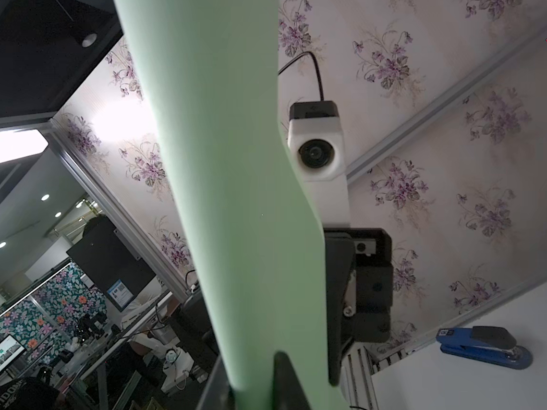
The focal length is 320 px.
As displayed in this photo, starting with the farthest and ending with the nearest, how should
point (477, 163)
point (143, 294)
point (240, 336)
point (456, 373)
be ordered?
point (143, 294) → point (477, 163) → point (456, 373) → point (240, 336)

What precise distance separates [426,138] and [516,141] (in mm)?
175

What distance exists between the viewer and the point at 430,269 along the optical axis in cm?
81.5

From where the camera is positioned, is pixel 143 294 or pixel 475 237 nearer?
pixel 475 237

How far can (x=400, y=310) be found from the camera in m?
0.856

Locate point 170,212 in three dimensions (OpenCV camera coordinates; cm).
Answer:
(-26.8, 1.6, 81.6)

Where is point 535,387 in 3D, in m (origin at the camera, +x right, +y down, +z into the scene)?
(0.417, 0.271, 0.575)

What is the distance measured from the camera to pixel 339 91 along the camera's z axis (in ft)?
2.330

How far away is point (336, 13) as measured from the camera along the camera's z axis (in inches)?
26.08

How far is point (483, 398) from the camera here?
0.612 meters

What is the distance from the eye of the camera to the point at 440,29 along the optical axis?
660 millimetres

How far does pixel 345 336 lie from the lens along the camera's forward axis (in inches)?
8.65

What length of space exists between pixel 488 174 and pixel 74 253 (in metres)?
1.044

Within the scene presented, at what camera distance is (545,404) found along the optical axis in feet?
1.799

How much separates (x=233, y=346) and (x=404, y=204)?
76.9cm

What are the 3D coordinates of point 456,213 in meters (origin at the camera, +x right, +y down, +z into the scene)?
(0.409, 0.015, 0.771)

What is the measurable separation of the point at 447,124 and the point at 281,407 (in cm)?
76.5

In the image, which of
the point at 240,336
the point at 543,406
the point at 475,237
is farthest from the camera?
the point at 475,237

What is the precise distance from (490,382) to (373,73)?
58.1 centimetres

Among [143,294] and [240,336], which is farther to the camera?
[143,294]

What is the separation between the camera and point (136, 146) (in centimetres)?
76.3

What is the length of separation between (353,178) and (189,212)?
2.326 feet

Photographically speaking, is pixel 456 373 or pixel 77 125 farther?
pixel 77 125
